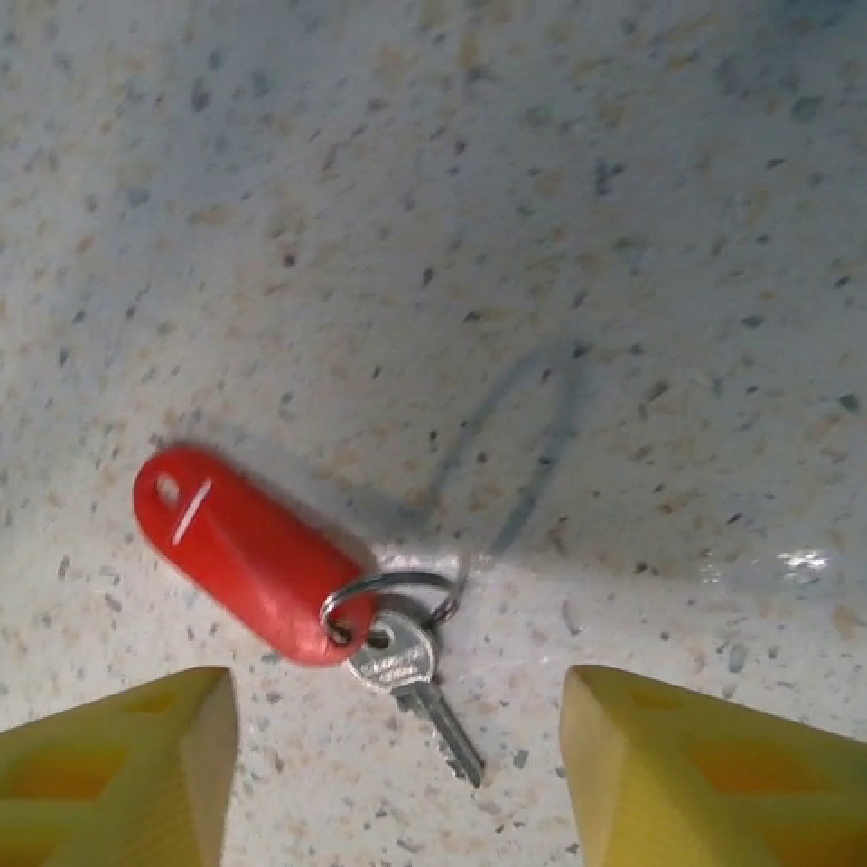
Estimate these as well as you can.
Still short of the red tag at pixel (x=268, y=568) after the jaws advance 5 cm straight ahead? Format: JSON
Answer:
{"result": false}
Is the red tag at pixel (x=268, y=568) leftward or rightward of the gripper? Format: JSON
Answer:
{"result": "left"}
